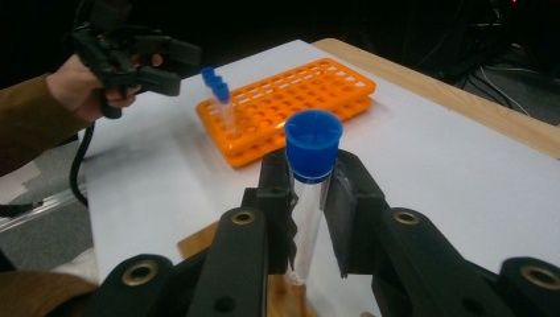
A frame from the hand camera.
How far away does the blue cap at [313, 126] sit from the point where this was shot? Estimated at 0.075 meters.
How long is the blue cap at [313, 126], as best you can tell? It's about 0.019 meters long.
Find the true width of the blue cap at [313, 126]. roughly 0.012 meters
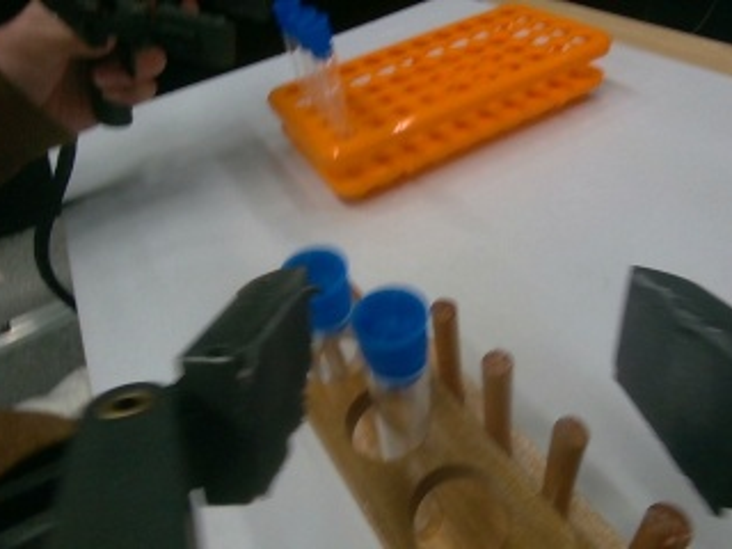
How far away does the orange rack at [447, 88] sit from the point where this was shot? Estimated at 0.349 meters.
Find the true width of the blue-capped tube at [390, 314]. roughly 0.012 meters
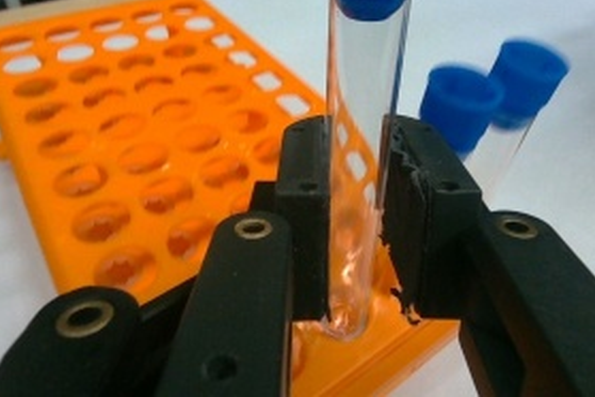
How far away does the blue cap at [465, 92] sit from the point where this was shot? Estimated at 0.099 meters.
